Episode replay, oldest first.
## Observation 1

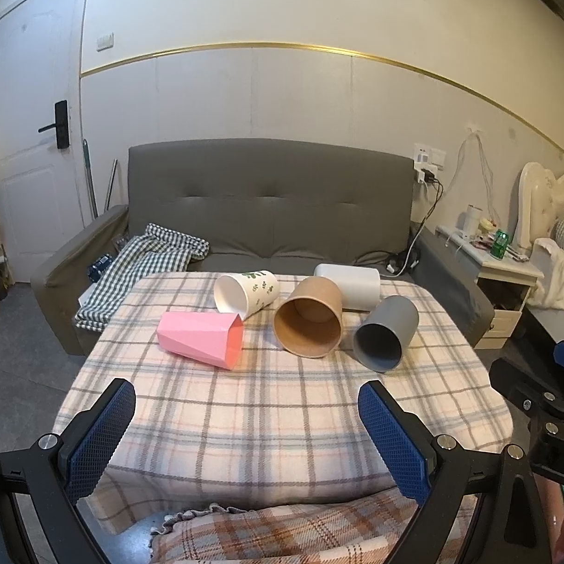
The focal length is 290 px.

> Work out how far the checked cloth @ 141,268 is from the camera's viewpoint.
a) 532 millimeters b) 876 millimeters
b
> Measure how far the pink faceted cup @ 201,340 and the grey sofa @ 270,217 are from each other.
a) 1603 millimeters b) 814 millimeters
b
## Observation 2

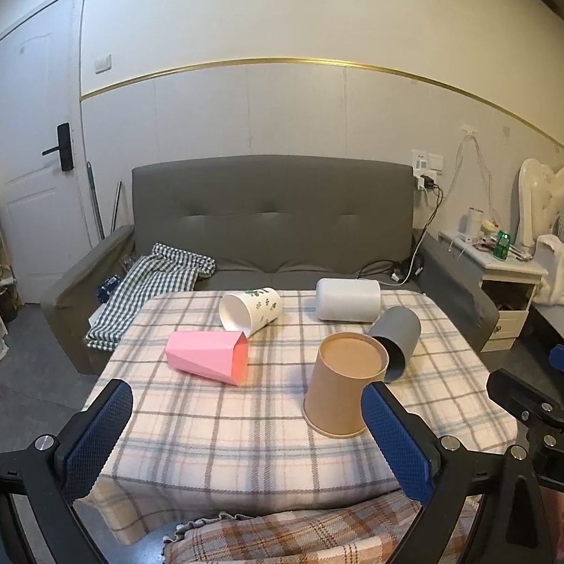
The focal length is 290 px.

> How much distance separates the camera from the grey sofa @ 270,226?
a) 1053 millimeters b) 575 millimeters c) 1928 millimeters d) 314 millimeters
a
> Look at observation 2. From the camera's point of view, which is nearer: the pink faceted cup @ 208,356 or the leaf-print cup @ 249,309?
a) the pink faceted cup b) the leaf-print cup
a
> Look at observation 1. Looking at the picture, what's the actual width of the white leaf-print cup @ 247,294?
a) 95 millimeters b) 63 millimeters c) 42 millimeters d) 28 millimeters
b
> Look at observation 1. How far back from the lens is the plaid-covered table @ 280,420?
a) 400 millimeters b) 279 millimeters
b
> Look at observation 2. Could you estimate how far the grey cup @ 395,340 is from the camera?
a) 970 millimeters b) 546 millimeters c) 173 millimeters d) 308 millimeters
d
